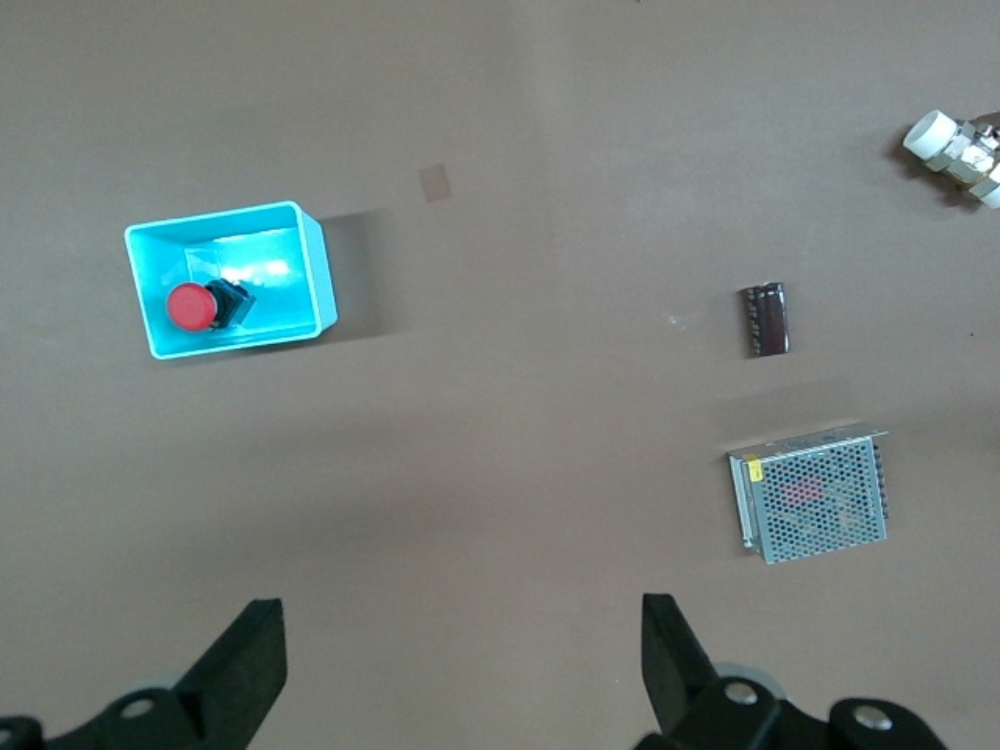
1. What tool-frame translation puts the tip on the red button at (192, 308)?
Left 23.8 cm; up 9.2 cm; forward 32.3 cm.
